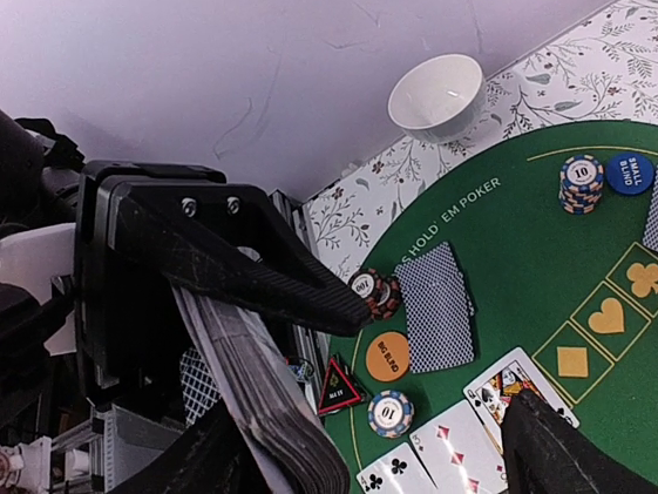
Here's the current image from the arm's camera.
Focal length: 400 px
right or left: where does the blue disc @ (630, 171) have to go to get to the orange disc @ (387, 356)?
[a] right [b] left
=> [b] left
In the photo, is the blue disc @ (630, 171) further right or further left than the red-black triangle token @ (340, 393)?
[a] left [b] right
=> [b] right
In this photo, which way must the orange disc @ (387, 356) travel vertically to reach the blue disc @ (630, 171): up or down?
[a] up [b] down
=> [a] up
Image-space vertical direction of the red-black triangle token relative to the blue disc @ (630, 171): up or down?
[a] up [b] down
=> [b] down
